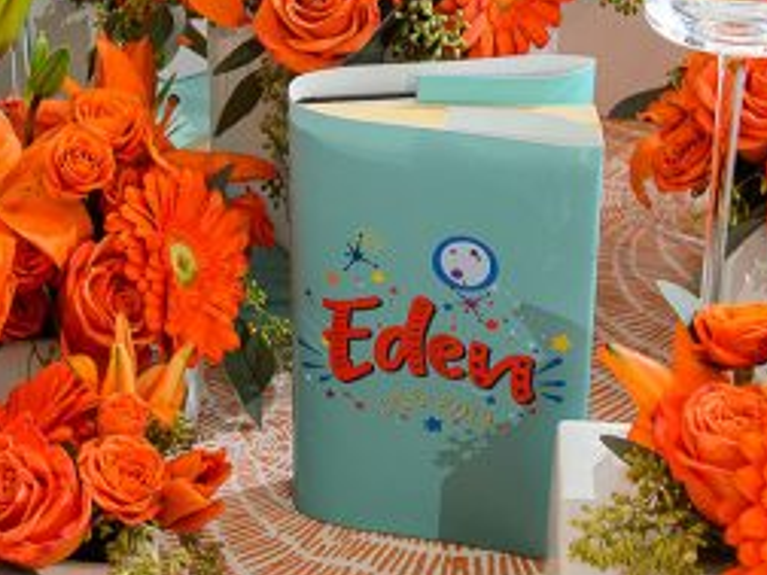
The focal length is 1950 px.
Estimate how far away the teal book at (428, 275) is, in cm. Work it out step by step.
Endpoints: (446, 60), (446, 543)
Physical size ~ 25.2 cm
Size in the image = 543 - 60 = 483 px
Distance from the camera = focal length * physical size / size in the image = 1950 * 25.2 / 483 = 101.7 cm
